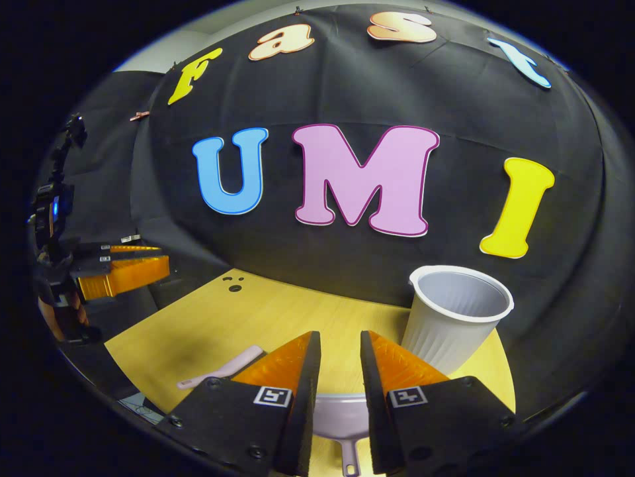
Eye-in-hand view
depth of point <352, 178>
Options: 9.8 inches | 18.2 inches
18.2 inches

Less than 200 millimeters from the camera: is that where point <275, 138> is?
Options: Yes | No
No

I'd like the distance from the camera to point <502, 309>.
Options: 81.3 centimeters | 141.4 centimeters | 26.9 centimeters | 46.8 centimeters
26.9 centimeters

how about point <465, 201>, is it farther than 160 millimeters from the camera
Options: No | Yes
Yes

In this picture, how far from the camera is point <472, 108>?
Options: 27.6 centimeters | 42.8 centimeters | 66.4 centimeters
27.6 centimeters

